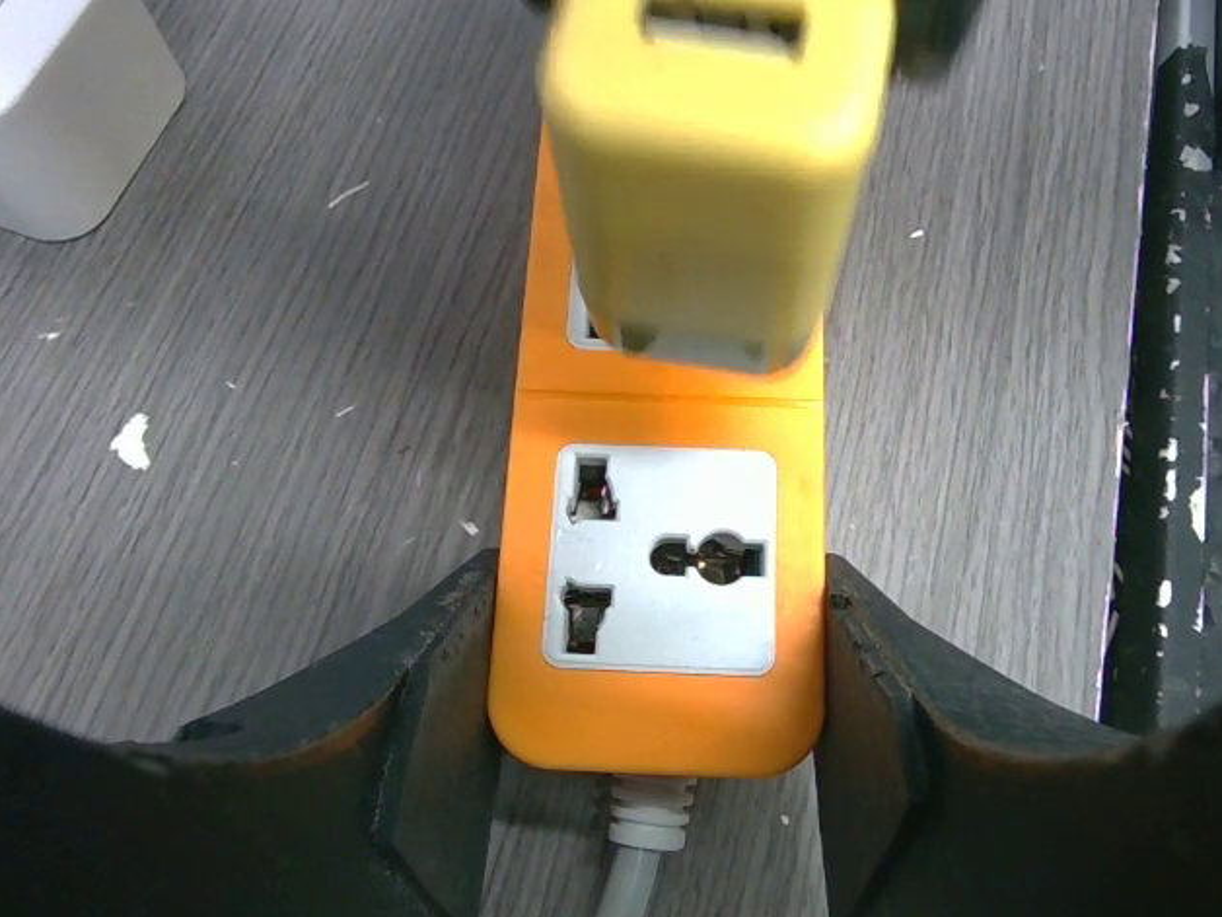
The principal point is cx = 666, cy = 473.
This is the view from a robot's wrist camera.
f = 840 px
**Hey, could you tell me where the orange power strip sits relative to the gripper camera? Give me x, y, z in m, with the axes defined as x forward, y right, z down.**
(0.118, -0.011, 0.035)

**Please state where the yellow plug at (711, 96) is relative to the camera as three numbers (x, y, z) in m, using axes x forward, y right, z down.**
(0.060, 0.003, -0.027)

